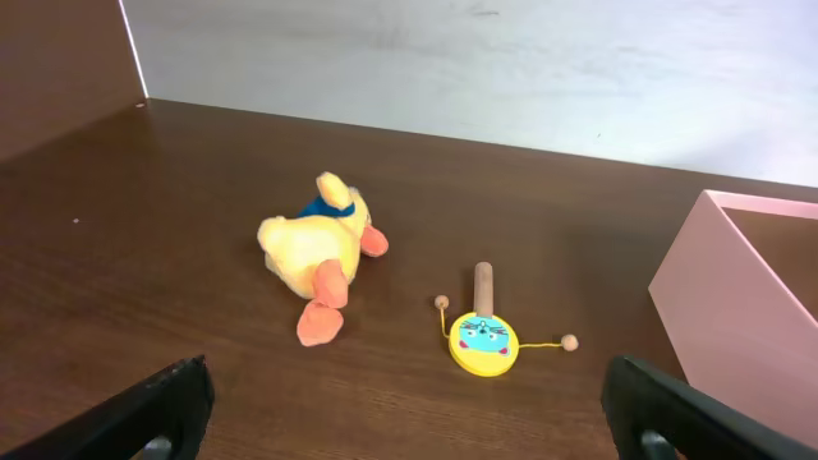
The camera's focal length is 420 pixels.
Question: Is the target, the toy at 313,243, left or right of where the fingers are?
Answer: left

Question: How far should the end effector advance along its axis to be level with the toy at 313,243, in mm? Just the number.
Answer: 199

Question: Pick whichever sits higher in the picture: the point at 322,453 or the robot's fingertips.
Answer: the robot's fingertips

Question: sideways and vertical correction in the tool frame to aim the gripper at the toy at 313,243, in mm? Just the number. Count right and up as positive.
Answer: (-71, -70)

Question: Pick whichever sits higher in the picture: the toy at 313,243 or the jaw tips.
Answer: the toy at 313,243

